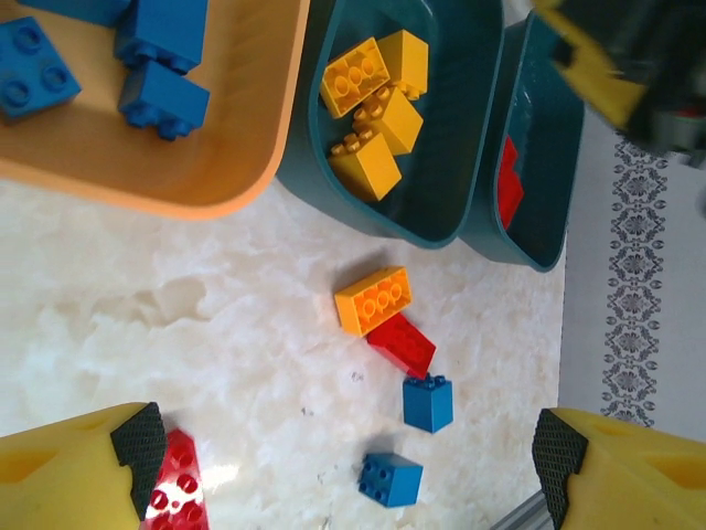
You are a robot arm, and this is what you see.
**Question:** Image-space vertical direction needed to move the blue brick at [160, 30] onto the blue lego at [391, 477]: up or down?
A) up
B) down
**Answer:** B

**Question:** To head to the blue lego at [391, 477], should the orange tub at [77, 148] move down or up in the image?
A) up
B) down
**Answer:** B

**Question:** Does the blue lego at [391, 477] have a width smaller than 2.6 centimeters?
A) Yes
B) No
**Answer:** B

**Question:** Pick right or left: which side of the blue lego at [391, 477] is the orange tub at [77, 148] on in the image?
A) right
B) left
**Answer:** B

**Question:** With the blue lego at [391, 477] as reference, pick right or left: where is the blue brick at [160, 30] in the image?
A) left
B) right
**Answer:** A

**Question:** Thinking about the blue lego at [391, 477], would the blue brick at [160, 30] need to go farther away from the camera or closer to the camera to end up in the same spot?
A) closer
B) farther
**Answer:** B

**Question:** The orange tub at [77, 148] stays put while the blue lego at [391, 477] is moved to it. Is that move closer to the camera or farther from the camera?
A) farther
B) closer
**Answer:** B

